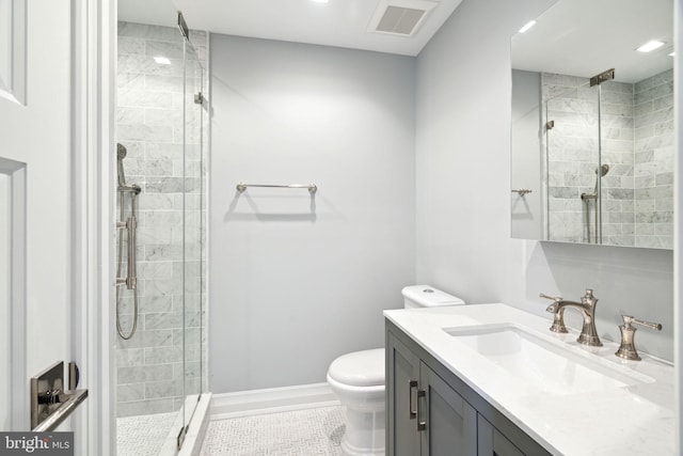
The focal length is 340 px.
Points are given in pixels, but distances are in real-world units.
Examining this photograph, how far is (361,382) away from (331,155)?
58.0 inches

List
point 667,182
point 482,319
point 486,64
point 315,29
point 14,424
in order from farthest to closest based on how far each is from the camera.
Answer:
point 315,29, point 486,64, point 482,319, point 667,182, point 14,424

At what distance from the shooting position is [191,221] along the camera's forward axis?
198cm

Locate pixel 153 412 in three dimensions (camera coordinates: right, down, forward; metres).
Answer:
(-0.86, 0.84, 1.54)

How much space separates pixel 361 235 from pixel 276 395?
4.04ft

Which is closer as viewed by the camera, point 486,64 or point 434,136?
point 486,64

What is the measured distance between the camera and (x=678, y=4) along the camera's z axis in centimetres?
45

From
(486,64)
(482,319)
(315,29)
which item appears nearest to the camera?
(482,319)

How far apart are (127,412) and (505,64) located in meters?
2.18

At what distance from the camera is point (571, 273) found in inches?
50.6

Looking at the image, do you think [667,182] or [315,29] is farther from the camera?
[315,29]

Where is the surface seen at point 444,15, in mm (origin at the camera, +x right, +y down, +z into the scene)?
(612, -1262, 2012)

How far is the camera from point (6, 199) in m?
0.57

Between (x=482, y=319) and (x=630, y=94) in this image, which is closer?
(x=630, y=94)

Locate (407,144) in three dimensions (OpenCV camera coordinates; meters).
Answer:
(0.49, -0.62, 2.52)

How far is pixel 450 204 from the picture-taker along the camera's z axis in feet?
6.81

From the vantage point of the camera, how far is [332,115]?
2385mm

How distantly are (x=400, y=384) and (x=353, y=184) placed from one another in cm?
144

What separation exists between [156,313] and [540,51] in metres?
2.04

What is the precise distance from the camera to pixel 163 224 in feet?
5.51

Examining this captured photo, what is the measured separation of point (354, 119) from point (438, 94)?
58cm

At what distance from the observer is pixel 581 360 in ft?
3.36

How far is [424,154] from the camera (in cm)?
240
